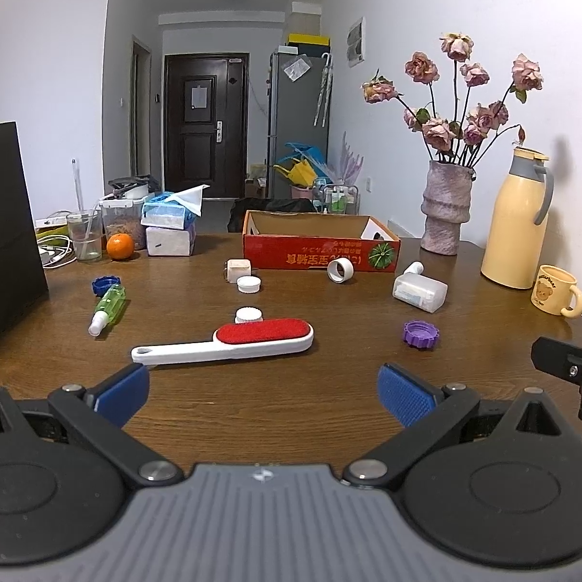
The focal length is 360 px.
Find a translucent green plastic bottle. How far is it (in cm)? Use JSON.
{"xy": [112, 301], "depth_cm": 52.3}
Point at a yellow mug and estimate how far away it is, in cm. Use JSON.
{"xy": [555, 285], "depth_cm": 54.2}
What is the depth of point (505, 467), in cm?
5.1
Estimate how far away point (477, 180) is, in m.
1.039
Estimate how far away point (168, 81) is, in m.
4.304
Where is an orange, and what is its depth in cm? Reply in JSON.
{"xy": [120, 246], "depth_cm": 73.7}
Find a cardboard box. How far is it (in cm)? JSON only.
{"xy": [275, 240], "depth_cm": 70.3}
